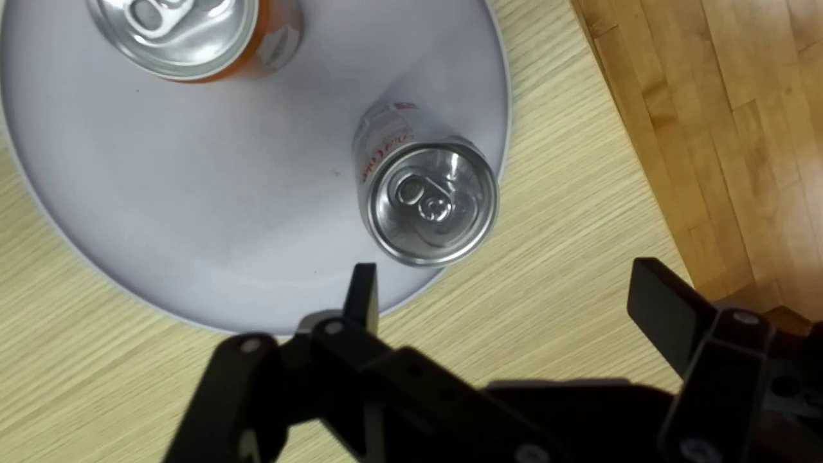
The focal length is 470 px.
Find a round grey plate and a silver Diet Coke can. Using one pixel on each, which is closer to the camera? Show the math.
Round grey plate: at (193, 212), depth ~ 27.7 cm
Silver Diet Coke can: at (434, 202), depth ~ 18.3 cm
Compare the depths: 18.3 < 27.7
Closer: silver Diet Coke can
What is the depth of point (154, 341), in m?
0.31
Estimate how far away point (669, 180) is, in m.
1.06
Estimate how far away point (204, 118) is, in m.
0.26
